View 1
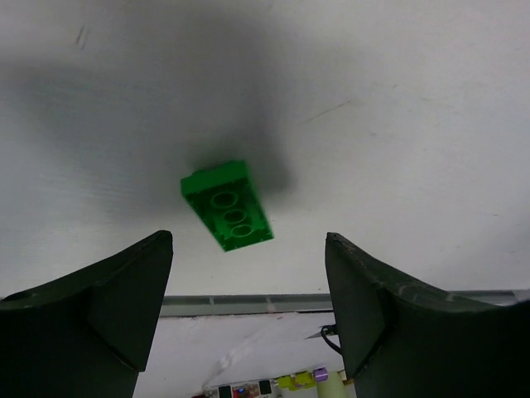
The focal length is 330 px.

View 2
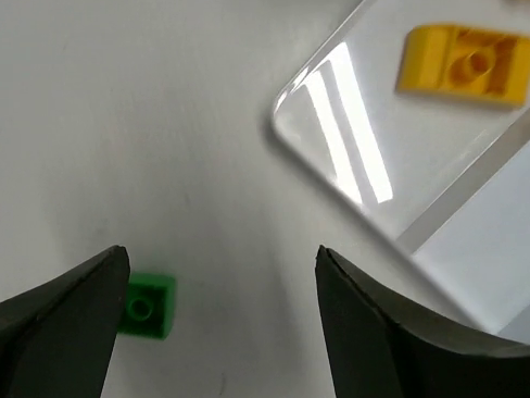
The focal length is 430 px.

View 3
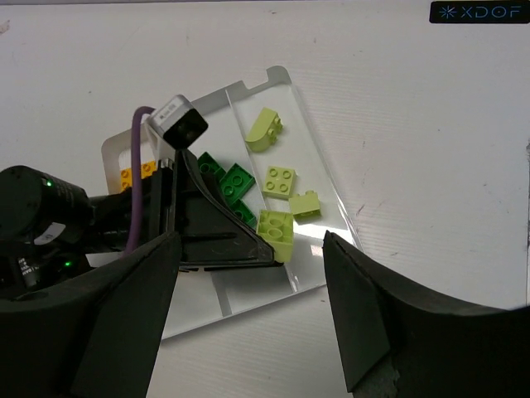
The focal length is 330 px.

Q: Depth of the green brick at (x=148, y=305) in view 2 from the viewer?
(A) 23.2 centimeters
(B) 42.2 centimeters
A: (A) 23.2 centimeters
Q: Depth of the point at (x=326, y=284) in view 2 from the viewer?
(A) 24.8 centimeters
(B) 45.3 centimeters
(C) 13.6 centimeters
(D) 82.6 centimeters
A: (C) 13.6 centimeters
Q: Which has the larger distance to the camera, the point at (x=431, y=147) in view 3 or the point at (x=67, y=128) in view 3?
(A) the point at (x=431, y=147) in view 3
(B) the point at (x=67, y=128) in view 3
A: (B) the point at (x=67, y=128) in view 3
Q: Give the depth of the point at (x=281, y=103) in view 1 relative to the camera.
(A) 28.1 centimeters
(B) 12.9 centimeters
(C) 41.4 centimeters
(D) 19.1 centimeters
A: (B) 12.9 centimeters
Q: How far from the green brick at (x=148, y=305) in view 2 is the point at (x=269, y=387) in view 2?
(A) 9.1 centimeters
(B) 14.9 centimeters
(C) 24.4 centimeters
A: (A) 9.1 centimeters
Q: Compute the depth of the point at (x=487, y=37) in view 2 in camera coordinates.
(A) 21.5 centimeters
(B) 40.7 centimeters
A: (A) 21.5 centimeters
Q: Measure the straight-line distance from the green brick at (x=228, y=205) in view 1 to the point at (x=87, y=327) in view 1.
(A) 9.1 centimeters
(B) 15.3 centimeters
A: (A) 9.1 centimeters
